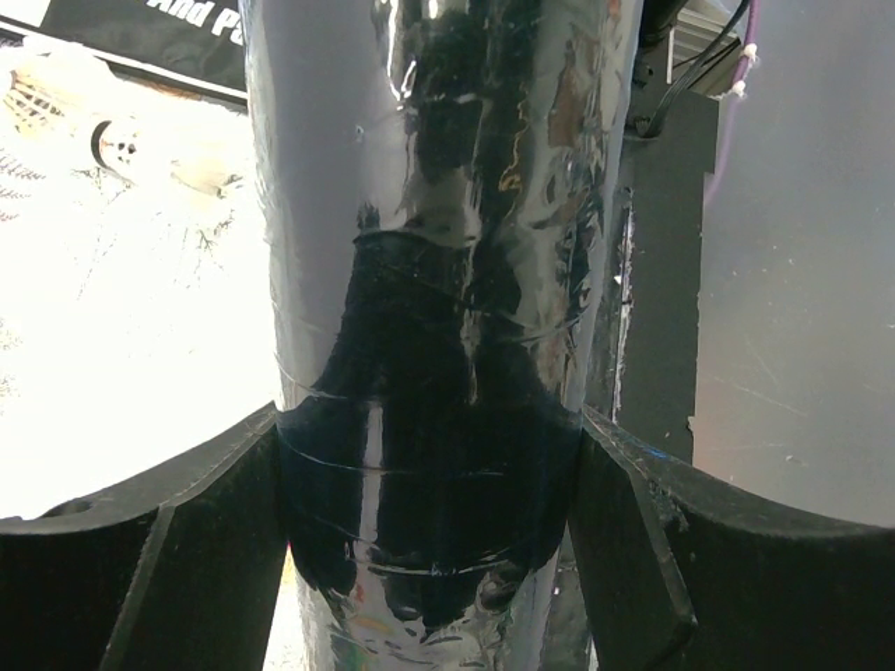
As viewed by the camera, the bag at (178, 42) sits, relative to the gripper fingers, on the left.
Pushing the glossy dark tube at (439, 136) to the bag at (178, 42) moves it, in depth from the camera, farther
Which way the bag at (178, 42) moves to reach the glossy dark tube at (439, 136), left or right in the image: right.
